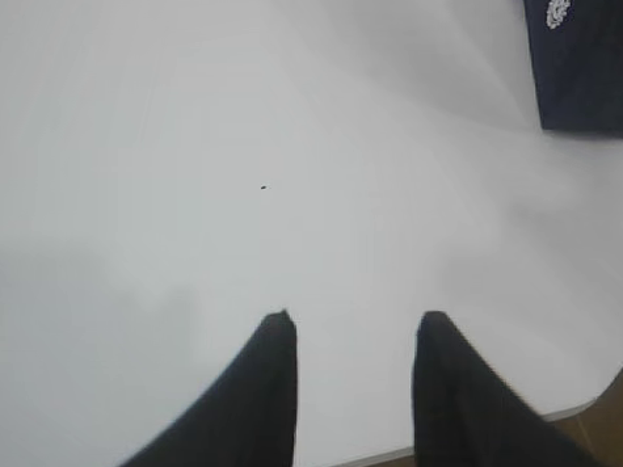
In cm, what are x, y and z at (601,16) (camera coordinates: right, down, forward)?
(18.1, -13.6, 39.0)

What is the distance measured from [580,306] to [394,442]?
0.144 meters

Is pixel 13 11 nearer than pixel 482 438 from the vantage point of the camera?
No

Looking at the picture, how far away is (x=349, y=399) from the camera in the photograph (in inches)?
14.78

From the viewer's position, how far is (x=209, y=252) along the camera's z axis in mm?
436

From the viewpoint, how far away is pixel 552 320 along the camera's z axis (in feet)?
1.293

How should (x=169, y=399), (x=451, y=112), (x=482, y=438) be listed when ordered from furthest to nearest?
(x=451, y=112), (x=169, y=399), (x=482, y=438)

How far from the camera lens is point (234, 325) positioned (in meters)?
0.406

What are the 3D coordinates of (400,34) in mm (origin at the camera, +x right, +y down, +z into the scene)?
(77, -171, 544)

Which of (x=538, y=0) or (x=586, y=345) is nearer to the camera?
(x=586, y=345)

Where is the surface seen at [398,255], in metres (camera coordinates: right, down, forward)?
(0.057, 0.014, 0.426)

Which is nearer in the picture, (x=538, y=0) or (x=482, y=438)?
(x=482, y=438)

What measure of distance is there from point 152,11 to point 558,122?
36.4 centimetres

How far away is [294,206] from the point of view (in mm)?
452

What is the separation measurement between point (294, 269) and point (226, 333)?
0.060m

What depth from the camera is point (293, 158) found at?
0.476 metres

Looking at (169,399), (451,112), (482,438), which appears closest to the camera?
(482,438)

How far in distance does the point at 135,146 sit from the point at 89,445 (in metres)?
0.217

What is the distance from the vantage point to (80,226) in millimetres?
452

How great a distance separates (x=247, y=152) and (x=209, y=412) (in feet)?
1.331

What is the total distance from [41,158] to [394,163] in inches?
10.26

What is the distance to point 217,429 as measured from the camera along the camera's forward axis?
0.082 meters

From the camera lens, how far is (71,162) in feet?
1.589
